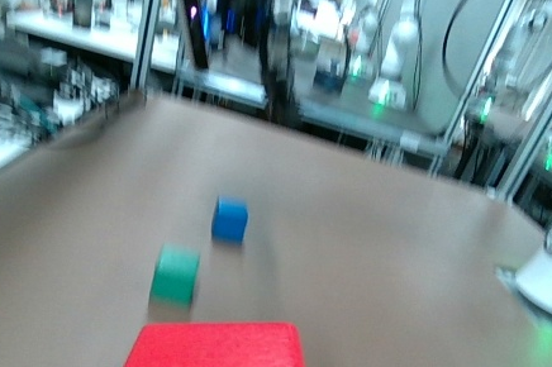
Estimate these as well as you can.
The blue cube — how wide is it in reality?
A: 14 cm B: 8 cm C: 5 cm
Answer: C
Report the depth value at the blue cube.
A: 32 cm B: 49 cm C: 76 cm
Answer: C
